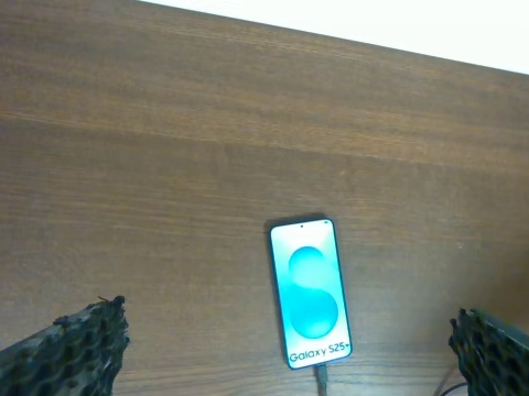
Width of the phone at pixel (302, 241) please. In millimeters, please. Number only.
75
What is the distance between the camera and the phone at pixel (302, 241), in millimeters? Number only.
398
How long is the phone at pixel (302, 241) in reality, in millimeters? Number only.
155
